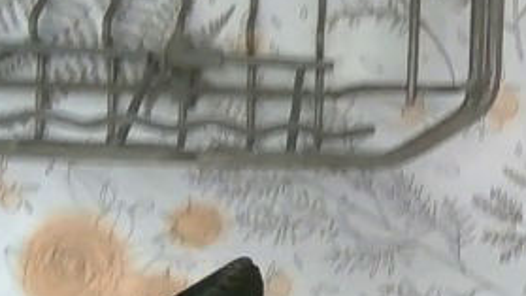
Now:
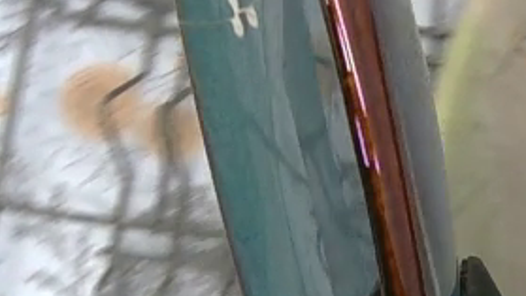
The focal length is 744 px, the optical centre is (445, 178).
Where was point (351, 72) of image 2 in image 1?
moved
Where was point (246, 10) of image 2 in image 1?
out of view
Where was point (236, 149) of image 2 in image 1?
out of view
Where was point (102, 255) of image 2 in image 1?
out of view
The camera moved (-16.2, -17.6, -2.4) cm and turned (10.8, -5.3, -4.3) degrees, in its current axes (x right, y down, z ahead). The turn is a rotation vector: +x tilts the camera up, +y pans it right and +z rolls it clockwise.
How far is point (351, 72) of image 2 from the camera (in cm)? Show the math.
Match in image 1: it moved, so can't triangulate
Depth by eye: about 9.2 cm
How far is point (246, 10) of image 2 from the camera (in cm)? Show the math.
Match in image 1: out of view, so can't triangulate
Depth by eye: about 20.6 cm
